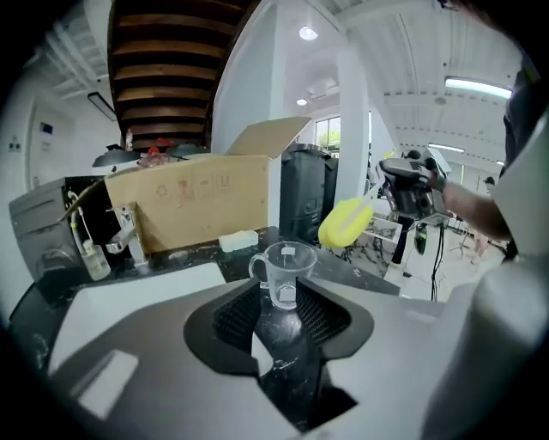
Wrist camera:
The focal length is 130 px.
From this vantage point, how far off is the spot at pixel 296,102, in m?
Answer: 4.87 m
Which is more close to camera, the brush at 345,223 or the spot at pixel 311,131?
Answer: The brush at 345,223
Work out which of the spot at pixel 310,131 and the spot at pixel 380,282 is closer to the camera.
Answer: The spot at pixel 380,282
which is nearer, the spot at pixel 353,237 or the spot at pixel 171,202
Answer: The spot at pixel 353,237
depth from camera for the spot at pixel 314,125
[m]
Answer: 5.71 m
